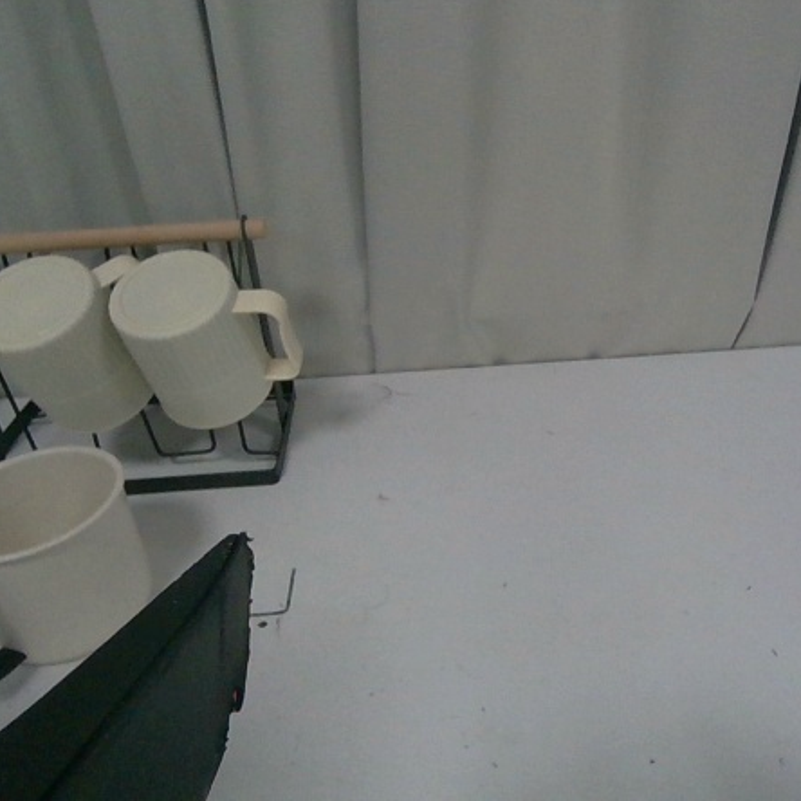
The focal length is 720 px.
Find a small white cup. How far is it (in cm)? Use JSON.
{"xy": [190, 331], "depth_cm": 42.6}
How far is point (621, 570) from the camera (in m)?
0.451
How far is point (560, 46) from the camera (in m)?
0.503
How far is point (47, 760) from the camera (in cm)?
6.3
